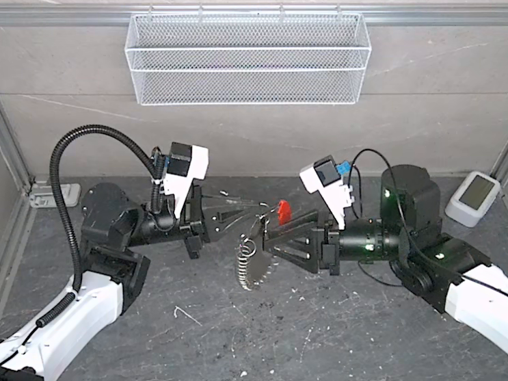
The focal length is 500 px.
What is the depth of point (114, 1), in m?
0.928
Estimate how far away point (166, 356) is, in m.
0.940
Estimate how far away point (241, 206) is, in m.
0.654
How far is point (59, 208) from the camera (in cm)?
58.8
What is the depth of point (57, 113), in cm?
112.9
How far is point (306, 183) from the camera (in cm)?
64.9
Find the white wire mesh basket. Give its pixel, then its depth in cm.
(168, 64), 96.3 cm
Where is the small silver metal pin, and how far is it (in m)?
(177, 308), 1.002 m
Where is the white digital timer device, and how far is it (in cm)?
(468, 206), 112.7 cm
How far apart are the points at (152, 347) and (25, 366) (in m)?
0.497
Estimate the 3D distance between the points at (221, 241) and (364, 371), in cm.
42.8
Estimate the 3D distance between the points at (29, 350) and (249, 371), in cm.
51.1
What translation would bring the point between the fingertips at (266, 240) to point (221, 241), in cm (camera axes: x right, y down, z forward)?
-6.3, 0.0, -2.0
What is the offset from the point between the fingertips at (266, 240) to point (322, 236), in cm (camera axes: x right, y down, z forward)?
6.8, -0.8, -6.2
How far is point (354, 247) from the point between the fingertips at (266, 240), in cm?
12.2
